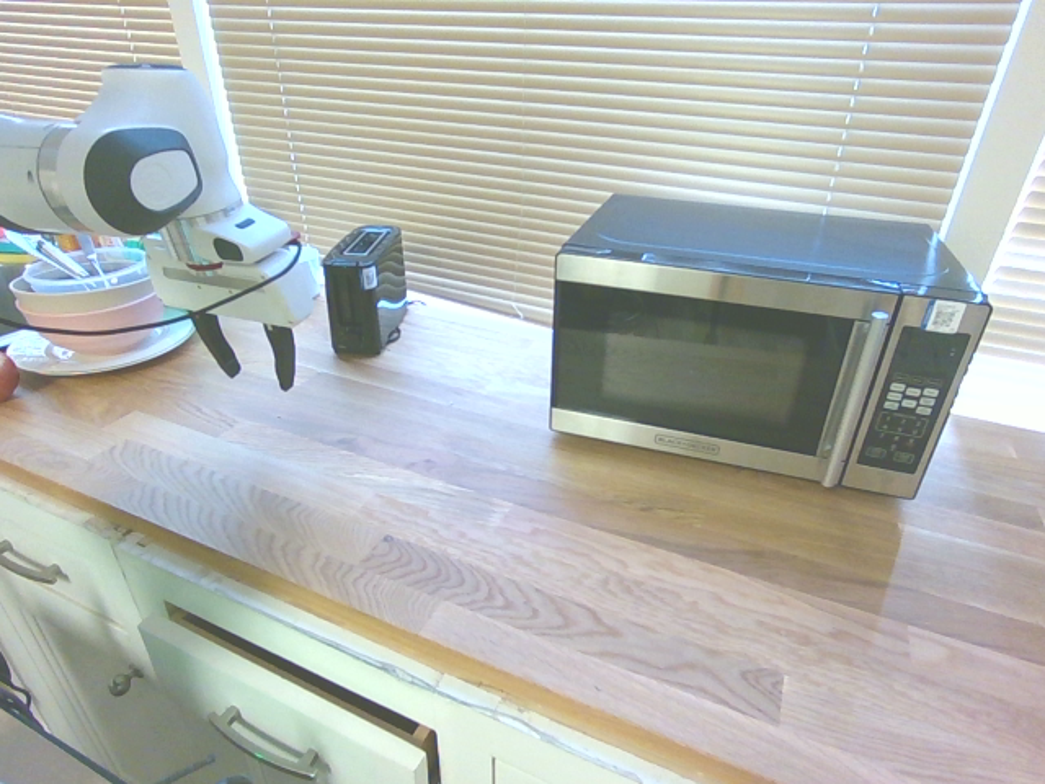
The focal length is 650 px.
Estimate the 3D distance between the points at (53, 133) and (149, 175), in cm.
7.8
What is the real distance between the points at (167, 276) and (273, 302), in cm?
14.7
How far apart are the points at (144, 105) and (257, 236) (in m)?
0.139
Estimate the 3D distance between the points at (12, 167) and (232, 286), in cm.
20.4
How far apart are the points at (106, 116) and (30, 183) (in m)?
0.083
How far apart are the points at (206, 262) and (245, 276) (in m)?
0.041
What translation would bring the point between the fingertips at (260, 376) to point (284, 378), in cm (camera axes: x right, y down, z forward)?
4.2, 0.3, -3.2
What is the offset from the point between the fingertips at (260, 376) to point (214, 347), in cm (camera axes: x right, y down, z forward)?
-4.8, -3.5, -1.6
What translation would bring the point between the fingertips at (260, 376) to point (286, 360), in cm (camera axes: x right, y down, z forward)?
4.6, -1.8, -4.1
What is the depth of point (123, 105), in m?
0.542
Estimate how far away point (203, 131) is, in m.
0.604
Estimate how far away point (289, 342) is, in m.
0.739
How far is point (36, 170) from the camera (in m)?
0.523
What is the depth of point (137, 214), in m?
0.541
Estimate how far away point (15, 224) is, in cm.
57.0
